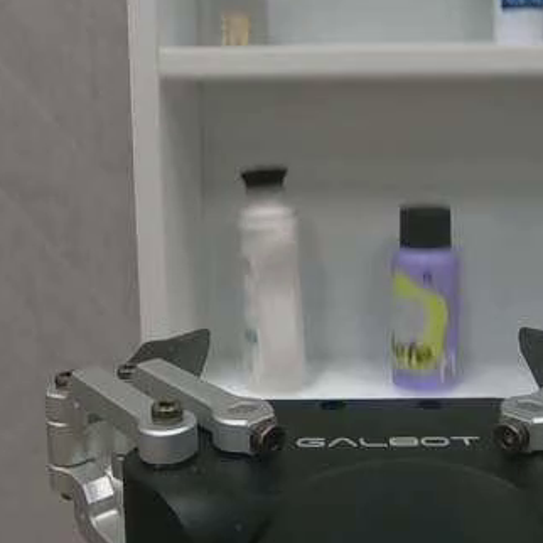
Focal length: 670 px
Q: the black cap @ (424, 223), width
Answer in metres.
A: ~0.032 m
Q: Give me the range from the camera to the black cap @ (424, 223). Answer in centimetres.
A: ~42.7 cm
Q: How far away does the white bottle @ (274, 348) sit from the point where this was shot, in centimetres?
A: ~43.2 cm
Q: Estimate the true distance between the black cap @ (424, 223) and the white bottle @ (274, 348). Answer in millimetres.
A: ~127 mm
